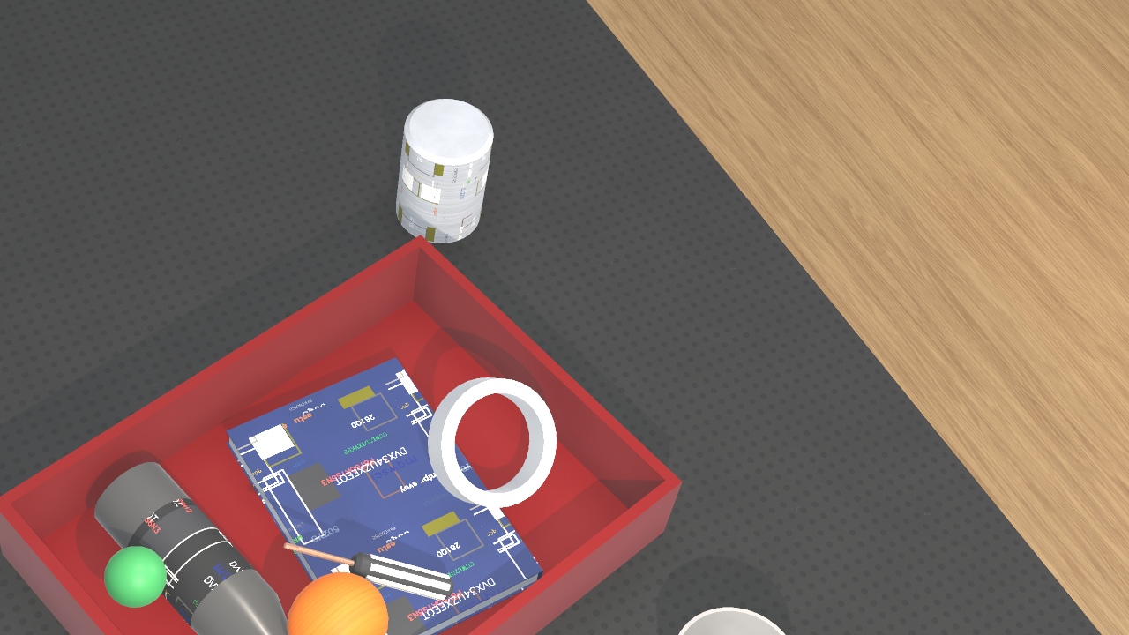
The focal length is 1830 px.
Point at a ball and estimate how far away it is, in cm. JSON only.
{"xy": [135, 576], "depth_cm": 126.2}
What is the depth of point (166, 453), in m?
1.40
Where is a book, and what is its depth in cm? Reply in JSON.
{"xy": [380, 496], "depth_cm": 139.3}
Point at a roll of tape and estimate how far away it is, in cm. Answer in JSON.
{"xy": [536, 450], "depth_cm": 140.7}
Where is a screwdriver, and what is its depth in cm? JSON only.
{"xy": [391, 573], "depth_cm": 129.9}
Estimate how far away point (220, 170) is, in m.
1.59
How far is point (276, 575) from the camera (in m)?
1.36
